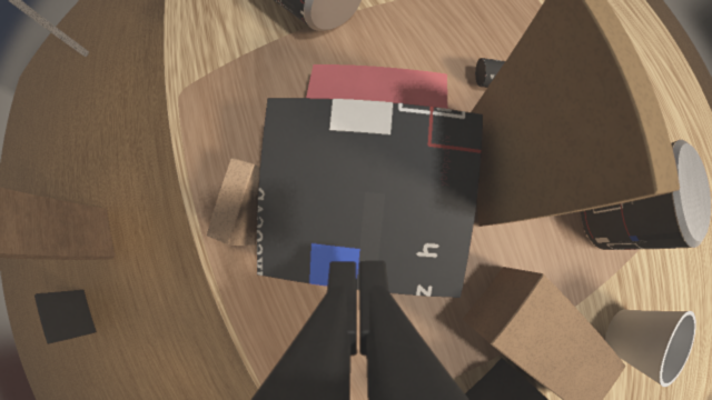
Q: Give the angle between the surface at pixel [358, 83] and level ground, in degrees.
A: 0°
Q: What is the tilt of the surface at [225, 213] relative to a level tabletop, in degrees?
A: 0°
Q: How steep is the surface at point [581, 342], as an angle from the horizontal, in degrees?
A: 0°
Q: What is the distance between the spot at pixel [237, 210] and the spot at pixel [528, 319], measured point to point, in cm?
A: 19.1 centimetres
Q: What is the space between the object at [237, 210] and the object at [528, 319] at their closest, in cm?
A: 16.9 centimetres
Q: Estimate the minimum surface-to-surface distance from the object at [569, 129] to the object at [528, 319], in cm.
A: 3.3 centimetres
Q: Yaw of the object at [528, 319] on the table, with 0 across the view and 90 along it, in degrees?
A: 41°
